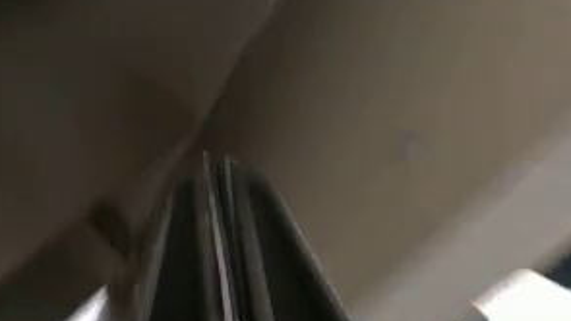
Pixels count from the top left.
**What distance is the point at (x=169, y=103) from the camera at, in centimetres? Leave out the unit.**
60.1

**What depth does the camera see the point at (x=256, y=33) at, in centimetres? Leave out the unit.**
53.5

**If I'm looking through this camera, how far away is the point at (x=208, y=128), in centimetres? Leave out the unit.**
57.7

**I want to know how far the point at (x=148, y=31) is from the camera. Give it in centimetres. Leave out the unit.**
57.8

